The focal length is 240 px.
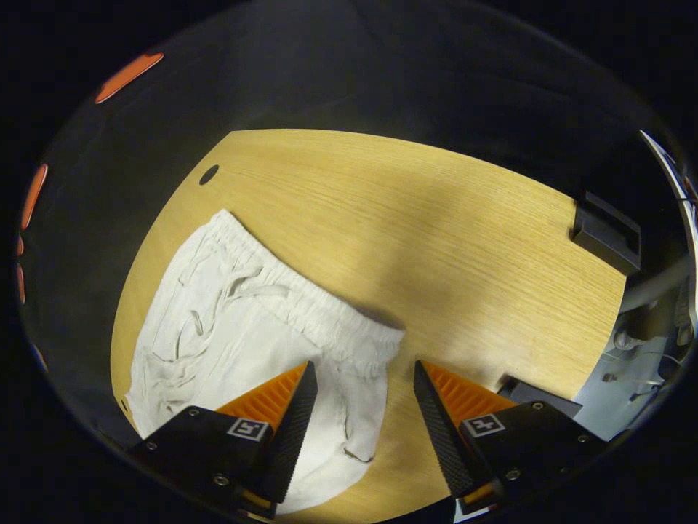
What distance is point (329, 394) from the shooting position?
149mm

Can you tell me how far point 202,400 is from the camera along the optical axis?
0.180m

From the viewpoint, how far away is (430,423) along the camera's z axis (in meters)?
0.084

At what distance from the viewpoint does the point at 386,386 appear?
0.479ft

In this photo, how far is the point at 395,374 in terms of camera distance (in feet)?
0.497

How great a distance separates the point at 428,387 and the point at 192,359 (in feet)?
0.845

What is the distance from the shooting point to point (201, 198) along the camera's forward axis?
0.348 metres

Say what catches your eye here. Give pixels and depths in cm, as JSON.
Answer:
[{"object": "table", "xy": [444, 240], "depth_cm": 18.1}]

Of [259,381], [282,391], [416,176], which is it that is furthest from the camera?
[416,176]

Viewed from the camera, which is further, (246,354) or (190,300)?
(190,300)

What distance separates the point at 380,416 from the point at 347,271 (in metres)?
0.137

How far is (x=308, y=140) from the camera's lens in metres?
0.305

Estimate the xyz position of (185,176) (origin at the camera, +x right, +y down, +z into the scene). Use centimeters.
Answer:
(-40.5, -24.0, 43.2)

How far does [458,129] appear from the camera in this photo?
53.2cm

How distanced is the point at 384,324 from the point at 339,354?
43mm

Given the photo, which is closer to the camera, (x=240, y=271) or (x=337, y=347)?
(x=337, y=347)

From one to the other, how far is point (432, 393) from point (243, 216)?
11.42 inches

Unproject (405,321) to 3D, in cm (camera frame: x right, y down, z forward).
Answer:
(4.2, 5.0, 16.6)
